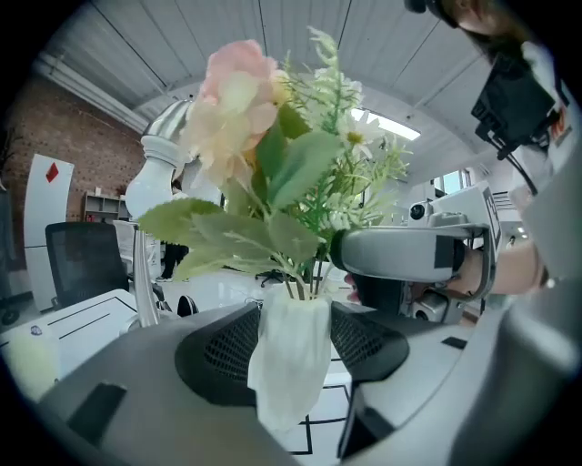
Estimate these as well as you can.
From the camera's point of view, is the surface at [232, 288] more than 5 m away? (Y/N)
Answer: N
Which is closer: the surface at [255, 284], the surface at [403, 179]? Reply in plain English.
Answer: That would be the surface at [255, 284].
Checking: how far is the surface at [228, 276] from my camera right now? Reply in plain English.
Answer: It's 2.52 m away.
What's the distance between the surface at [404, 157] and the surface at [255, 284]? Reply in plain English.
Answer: Around 3.85 m.
